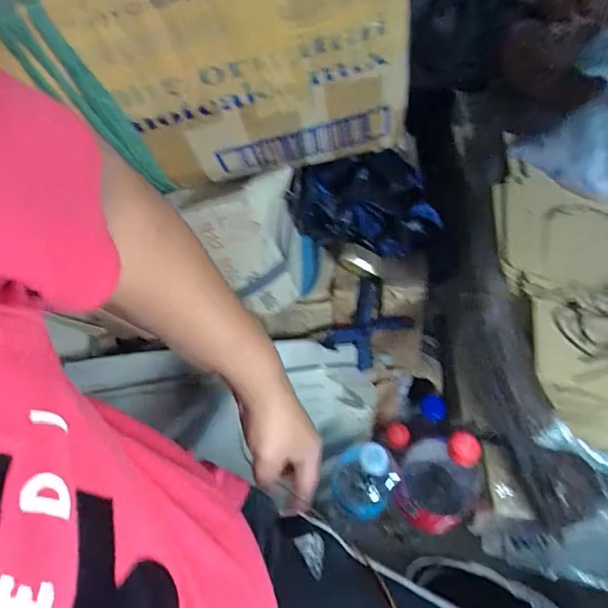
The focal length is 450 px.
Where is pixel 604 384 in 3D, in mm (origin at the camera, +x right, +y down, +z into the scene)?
(231, 62, 349)

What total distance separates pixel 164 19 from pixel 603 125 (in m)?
0.44

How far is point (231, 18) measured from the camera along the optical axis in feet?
0.99

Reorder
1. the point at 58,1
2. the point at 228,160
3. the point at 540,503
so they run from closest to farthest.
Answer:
the point at 58,1
the point at 228,160
the point at 540,503

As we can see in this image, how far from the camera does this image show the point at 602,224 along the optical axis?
0.46 metres

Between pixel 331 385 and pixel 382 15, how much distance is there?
41.4 cm

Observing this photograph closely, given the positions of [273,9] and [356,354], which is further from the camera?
[356,354]

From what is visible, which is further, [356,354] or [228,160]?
[356,354]

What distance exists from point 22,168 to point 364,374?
0.46m

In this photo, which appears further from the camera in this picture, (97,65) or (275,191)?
(275,191)

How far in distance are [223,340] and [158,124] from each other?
186 millimetres

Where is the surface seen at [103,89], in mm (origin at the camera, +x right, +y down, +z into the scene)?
(-148, -159, 336)

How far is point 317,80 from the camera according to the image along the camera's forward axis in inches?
14.05

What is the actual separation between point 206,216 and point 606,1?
56.6cm

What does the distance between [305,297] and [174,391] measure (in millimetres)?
200

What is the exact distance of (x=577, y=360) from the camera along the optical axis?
36.4cm

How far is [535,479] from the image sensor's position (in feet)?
1.73

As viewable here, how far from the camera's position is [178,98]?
352 mm

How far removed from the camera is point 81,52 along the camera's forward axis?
1.033 ft

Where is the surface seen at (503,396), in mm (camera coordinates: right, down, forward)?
(267, 124, 610)

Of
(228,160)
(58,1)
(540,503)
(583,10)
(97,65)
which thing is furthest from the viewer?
(583,10)

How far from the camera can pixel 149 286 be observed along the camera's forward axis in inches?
11.89

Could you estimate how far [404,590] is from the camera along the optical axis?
31.4 cm
